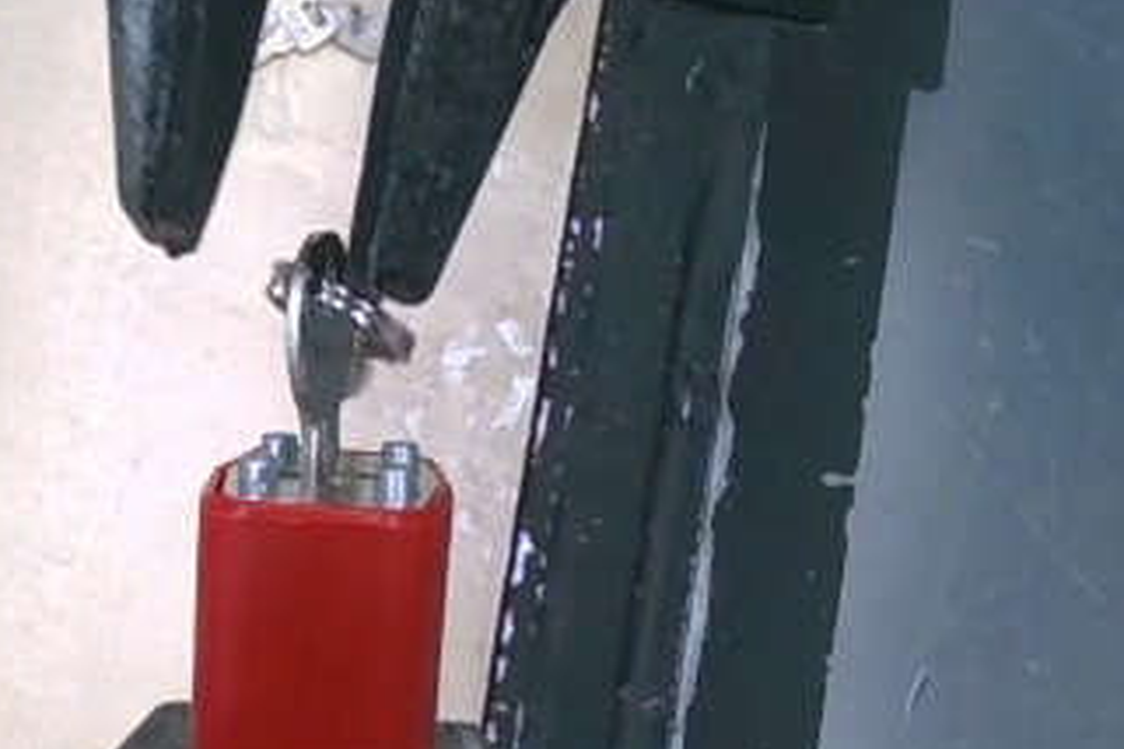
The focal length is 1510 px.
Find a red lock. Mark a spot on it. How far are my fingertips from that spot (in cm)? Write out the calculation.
Where the fingertips would meet: pixel (320, 747), depth ≈ 14.8 cm
Red lock: pixel (320, 572), depth ≈ 10.9 cm
Forward = object depth − fingertip depth = 10.9 − 14.8 = -3.9 cm
Right of the fingertips ≈ 0.2 cm
Down from the fingertips ≈ -1.9 cm
Distance = √(forward² + right² + down²) = √((-3.9)² + 0.2² + (-1.9)²) = 4.3 cm
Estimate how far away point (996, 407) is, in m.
0.522
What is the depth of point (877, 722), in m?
0.503
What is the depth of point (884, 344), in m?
0.519
